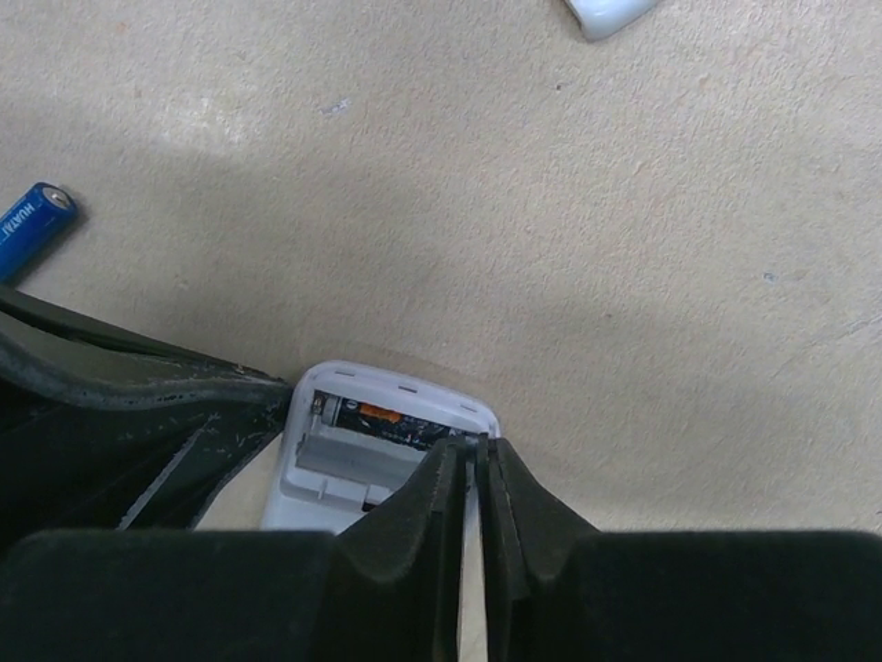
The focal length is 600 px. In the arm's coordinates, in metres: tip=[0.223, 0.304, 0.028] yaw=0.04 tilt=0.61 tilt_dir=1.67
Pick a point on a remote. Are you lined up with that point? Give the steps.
Remote: pixel (323, 483)
Going straight down, the gripper lands at: (471, 445)
Error right in the image ≈ -0.038 m
Error up in the image ≈ -0.011 m
Image right, in the arm's axes = (cos(yaw), sin(yaw)) = (cos(0.04), sin(0.04)) = (0.999, 0.040)
Image up, in the arm's axes = (-sin(yaw), cos(yaw)) = (-0.040, 0.999)
Move = error right * image right + error up * image up = -0.038 * (0.999, 0.040) + (-0.011) * (-0.040, 0.999) = (-0.038, -0.013) m
New position = tip + move = (0.223, 0.304) + (-0.038, -0.013) = (0.185, 0.291) m
Distance to move = sqrt((-0.038)^2 + (-0.013)^2) = 0.040 m
Lined up (within 0.02 m)? 0.040 >= 0.02, so no
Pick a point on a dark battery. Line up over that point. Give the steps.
Dark battery: pixel (365, 414)
Going straight down, the gripper lands at: (471, 445)
Error right in the image ≈ -0.026 m
Error up in the image ≈ 0.007 m
Image right, in the arm's axes = (cos(yaw), sin(yaw)) = (cos(0.04), sin(0.04)) = (0.999, 0.040)
Image up, in the arm's axes = (-sin(yaw), cos(yaw)) = (-0.040, 0.999)
Move = error right * image right + error up * image up = -0.026 * (0.999, 0.040) + 0.007 * (-0.040, 0.999) = (-0.026, 0.006) m
New position = tip + move = (0.223, 0.304) + (-0.026, 0.006) = (0.197, 0.310) m
Distance to move = sqrt((-0.026)^2 + 0.006^2) = 0.027 m
Lined up before the move (within 0.02 m)? 0.027 >= 0.02, so no
